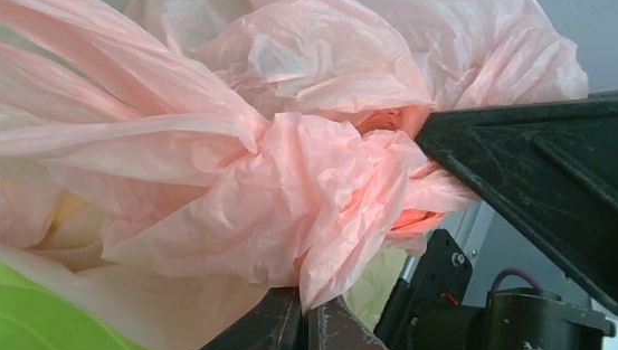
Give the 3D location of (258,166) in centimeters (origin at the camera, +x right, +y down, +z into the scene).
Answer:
(-1.3, -0.2, 13.0)

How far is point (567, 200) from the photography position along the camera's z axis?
0.468ft

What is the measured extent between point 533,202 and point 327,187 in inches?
2.75

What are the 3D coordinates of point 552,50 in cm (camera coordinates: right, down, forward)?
(8.2, -4.2, 15.8)

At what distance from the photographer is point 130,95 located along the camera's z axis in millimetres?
150

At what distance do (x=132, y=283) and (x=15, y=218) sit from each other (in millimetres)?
64

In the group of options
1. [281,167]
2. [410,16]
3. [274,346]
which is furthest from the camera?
[410,16]

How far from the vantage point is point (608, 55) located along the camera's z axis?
0.46 metres

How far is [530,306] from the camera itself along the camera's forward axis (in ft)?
1.03

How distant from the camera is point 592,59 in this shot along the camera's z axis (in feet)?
1.53

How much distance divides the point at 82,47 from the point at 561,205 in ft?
0.51

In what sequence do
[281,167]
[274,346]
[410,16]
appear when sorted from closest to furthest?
[274,346] < [281,167] < [410,16]

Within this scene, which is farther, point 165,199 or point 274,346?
point 165,199

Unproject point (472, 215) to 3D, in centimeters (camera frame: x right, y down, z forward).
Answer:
(17.3, 4.3, 49.8)

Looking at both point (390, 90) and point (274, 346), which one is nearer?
point (274, 346)

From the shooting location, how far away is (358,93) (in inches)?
5.78

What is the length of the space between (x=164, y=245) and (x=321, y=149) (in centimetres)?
5.4

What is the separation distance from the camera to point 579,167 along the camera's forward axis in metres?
0.14

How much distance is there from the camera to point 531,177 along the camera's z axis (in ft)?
0.48

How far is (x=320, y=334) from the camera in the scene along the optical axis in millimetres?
89

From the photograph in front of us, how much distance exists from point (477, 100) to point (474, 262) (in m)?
0.37
